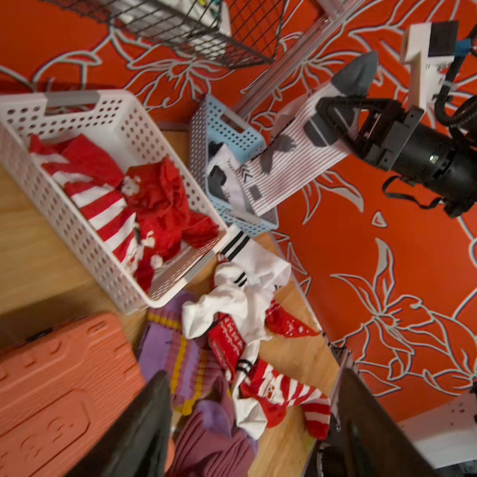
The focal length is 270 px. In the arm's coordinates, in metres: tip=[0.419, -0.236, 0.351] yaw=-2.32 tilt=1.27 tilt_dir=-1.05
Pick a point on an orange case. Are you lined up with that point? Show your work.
Orange case: at (11, 416)
Going straight down, the gripper lands at: (51, 432)
Gap right in the image ≈ -0.034 m
Gap up in the image ≈ 0.009 m
Image right, in the arm's axes = (cos(yaw), sin(yaw)) = (cos(-2.32), sin(-2.32)) = (-0.681, -0.732)
Image up, in the arm's axes = (-sin(yaw), cos(yaw)) = (0.732, -0.681)
Move = gap right * image right + gap up * image up = -0.034 * (-0.681, -0.732) + 0.009 * (0.732, -0.681) = (0.030, 0.019) m
New position = tip + move = (0.419, -0.236) + (0.030, 0.019) = (0.449, -0.217) m
Length of the move = sqrt(0.030^2 + 0.019^2) = 0.036 m
Lined up (within 0.02 m)? 0.036 >= 0.02, so no
